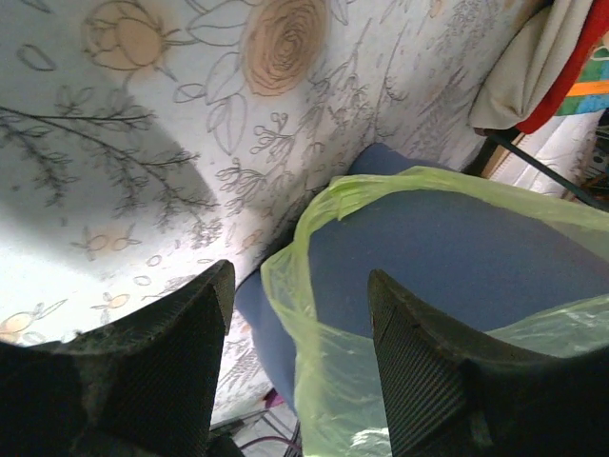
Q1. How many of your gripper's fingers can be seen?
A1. Two of your gripper's fingers can be seen.

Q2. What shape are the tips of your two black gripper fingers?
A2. They are tapered, narrowing to blunt, rounded tips.

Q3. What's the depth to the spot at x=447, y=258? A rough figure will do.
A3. Approx. 18 cm

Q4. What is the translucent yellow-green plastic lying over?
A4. A dark blue object

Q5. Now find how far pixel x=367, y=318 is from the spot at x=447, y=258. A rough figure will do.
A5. Approx. 5 cm

